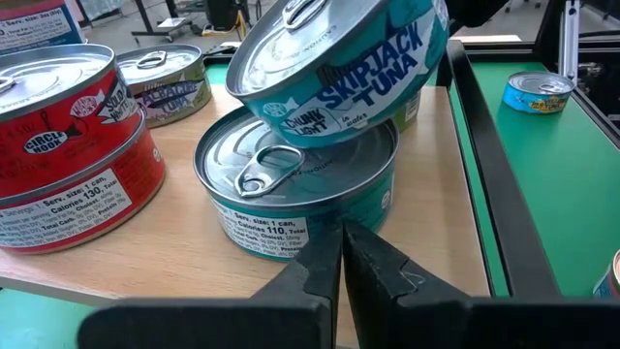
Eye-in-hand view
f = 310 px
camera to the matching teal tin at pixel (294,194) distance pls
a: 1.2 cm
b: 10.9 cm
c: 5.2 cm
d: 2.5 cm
b
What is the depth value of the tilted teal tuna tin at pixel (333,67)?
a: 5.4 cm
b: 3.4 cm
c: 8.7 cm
c
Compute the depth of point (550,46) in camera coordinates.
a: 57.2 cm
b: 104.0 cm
a
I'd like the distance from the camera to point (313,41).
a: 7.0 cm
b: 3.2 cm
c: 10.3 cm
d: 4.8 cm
c
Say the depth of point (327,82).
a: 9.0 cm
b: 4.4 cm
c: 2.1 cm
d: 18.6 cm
a
